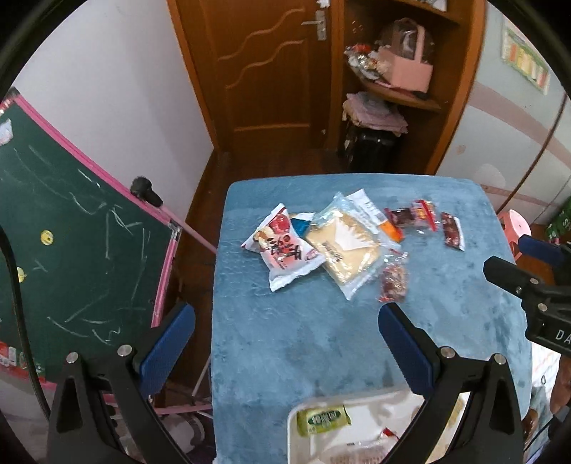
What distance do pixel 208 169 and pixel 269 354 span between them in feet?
4.637

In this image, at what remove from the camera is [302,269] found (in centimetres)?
31.9

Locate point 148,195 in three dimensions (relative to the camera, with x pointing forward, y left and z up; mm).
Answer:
(479, 345, 120)

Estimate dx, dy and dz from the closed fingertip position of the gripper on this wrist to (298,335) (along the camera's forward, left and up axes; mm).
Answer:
(172, -22, -102)

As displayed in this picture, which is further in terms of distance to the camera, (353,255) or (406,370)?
(353,255)

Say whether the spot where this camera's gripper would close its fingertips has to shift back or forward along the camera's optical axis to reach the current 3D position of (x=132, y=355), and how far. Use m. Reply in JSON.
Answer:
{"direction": "back", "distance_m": 0.070}

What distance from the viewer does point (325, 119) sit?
51.25 inches

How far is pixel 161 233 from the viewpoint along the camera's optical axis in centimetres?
53.2

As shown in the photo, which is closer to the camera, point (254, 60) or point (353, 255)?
point (353, 255)

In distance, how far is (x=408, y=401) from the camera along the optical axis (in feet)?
0.747

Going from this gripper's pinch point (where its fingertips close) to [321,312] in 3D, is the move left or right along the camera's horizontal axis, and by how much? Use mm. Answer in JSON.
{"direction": "right", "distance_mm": 58}

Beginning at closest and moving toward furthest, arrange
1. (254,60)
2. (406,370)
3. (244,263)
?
1. (406,370)
2. (244,263)
3. (254,60)

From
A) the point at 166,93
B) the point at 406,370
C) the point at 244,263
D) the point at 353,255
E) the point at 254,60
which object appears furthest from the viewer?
the point at 254,60

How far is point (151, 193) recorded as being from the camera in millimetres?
485

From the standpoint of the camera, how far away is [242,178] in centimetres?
139.8

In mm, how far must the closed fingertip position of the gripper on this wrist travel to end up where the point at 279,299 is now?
208

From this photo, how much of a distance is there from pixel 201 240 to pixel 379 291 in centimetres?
55.7

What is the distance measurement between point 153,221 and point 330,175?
0.458 m

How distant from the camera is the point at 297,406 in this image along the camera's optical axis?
0.818ft

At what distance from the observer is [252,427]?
23.6 cm

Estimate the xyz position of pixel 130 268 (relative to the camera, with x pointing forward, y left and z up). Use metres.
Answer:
(0.428, 0.363, -0.063)

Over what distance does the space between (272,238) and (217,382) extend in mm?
239

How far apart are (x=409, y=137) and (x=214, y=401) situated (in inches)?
48.59

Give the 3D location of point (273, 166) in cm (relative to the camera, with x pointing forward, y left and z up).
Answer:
(143.9, 7.1, 51.7)

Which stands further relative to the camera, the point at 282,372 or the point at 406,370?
the point at 282,372

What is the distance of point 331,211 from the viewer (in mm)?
373

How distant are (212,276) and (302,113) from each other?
115.7 centimetres
